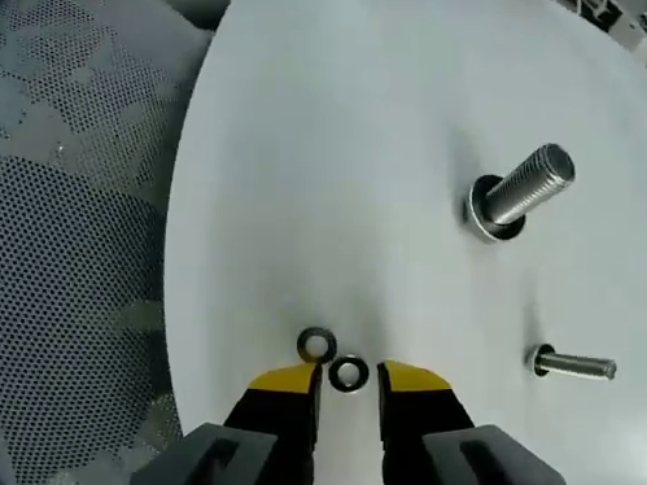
- Report the point-to-point distance between point [297, 154] and point [459, 74]. In m, please.
- 0.143 metres
- Checking: how far is point [314, 230] from my camera right now? In m, please.
- 0.140 metres
- How far away from the viewer does point [542, 240] sit? In m, please.
- 0.130 metres
- What's the distance from my viewpoint to point [297, 154]? In m, please.
- 0.151 metres
